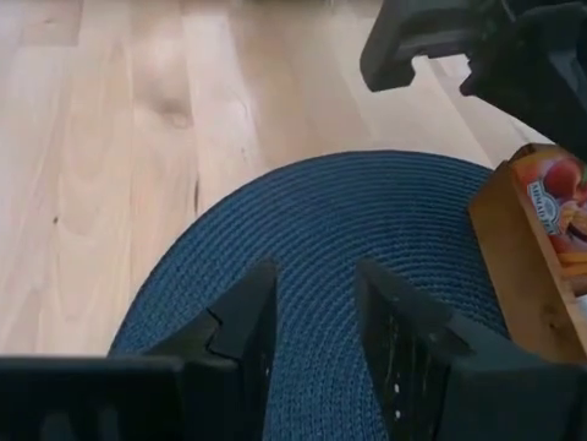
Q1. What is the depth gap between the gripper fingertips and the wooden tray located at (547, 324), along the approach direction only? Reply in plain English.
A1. The along-axis distance from the fingertips to the wooden tray works out to 7.8 centimeters.

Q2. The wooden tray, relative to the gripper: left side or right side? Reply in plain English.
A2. The wooden tray lies to the gripper's right.

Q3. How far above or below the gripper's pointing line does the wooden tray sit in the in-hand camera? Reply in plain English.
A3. In the end effector frame, the vertical misalignment between the approach axis and the wooden tray is 6.7 centimeters down.

